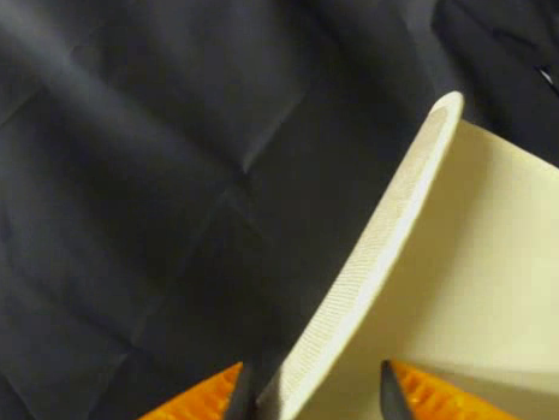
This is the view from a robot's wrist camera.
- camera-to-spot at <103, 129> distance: 22.1 in
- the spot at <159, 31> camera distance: 23.6 in
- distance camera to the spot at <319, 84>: 26.4 in
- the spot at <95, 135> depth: 22.0 in
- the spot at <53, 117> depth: 21.2 in
